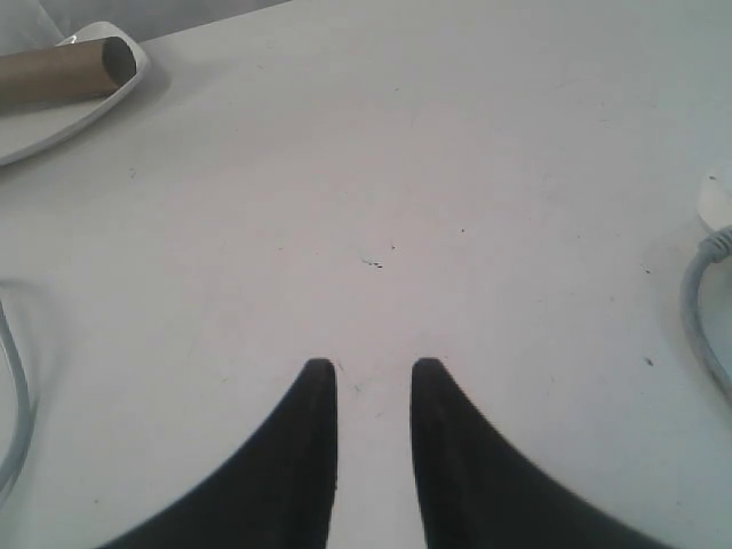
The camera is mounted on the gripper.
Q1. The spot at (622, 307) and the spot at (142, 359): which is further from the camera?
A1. the spot at (142, 359)

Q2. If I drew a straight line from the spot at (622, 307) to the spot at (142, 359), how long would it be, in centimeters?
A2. 24.7cm

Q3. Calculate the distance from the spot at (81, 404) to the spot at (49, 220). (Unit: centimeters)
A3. 19.8cm

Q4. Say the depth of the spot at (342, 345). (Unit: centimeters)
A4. 28.2cm

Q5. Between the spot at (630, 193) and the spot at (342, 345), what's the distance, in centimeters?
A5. 17.8cm

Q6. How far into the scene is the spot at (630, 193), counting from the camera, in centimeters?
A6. 31.1cm

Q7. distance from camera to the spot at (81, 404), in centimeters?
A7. 29.7cm

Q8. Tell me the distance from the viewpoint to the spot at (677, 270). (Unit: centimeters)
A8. 26.8cm

